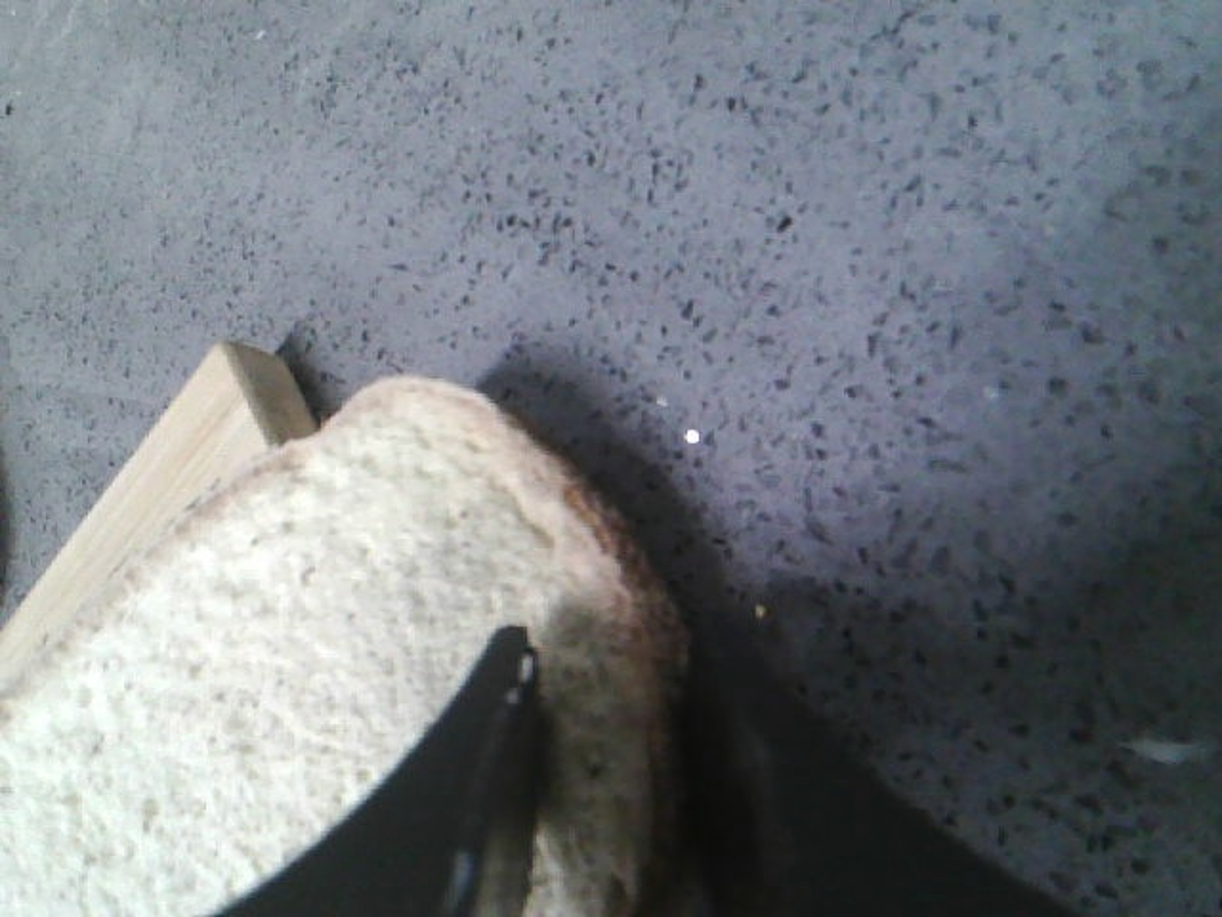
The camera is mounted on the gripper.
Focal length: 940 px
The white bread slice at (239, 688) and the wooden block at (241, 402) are 7.8 centimeters apart.
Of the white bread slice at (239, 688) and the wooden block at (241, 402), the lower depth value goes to the white bread slice.
